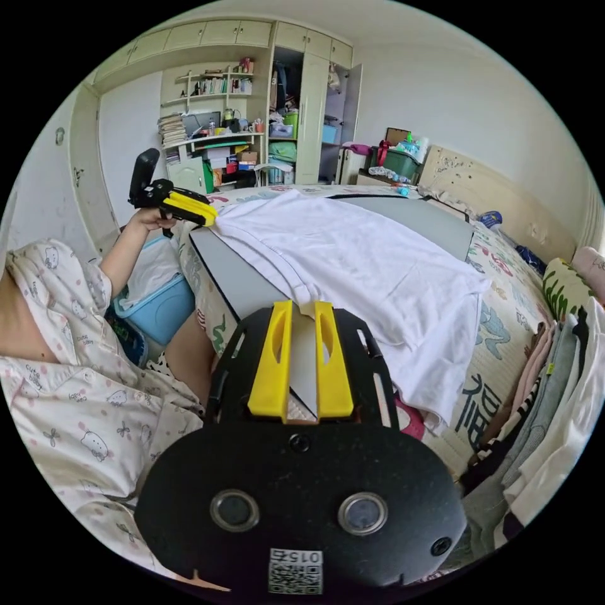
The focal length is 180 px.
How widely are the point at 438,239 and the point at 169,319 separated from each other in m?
1.246

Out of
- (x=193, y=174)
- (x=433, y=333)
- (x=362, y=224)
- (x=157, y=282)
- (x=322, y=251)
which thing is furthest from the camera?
(x=193, y=174)

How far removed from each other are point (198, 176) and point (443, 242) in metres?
2.976

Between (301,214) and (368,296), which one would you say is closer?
(368,296)

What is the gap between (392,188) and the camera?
146.4cm

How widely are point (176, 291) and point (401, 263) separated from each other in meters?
0.886

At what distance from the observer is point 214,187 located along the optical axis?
243.8 centimetres

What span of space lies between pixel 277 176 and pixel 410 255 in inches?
128.10

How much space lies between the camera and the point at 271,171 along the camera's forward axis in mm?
2531

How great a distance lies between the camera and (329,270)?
0.303m

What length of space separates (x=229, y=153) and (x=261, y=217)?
10.106 ft

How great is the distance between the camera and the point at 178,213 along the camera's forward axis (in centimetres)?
29.8

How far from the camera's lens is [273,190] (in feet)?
2.746

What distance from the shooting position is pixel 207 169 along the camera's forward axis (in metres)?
2.057

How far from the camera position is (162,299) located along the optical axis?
26.20 inches

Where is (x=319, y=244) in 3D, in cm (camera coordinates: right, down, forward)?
(3.6, -13.9, 37.9)

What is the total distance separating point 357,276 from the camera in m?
0.312

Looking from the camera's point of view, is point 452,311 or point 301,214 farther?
point 301,214

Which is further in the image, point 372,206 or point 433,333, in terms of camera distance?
point 372,206

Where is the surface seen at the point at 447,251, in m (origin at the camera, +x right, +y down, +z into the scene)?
(0.476, -0.183, 0.455)

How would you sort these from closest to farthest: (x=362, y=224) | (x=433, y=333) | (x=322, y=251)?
(x=433, y=333), (x=322, y=251), (x=362, y=224)

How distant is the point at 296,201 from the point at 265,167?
2.177 metres

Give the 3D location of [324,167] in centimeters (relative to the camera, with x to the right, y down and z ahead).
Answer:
(45.2, -291.7, 305.1)
